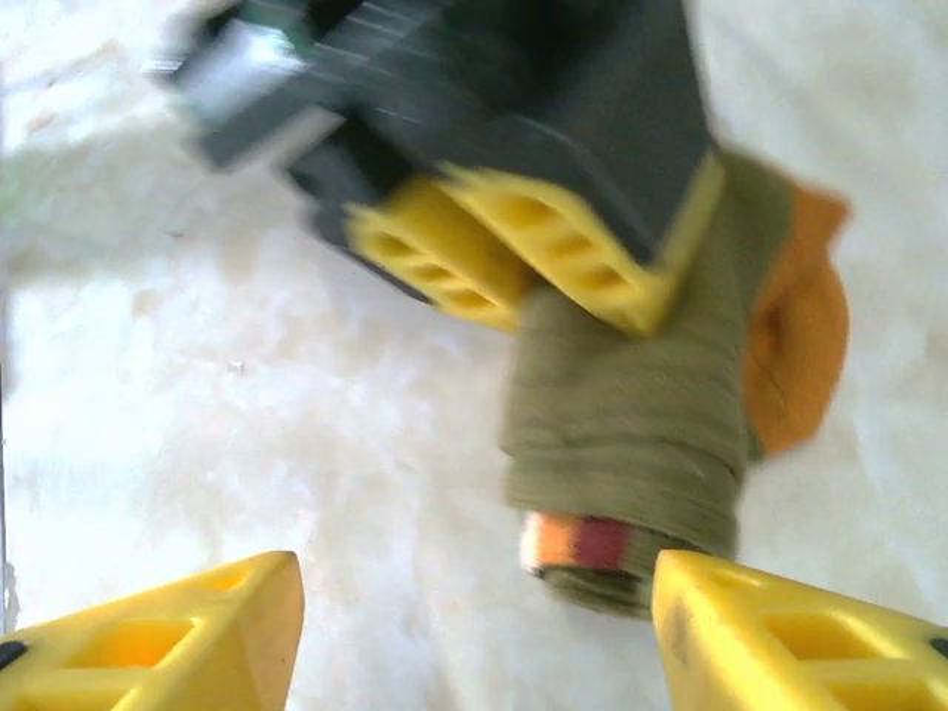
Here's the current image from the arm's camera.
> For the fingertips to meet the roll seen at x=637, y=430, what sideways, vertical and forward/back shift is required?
Right: 3.3 centimeters, then up: 0.8 centimeters, then forward: 3.2 centimeters.
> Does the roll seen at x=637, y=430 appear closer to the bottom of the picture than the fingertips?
No.
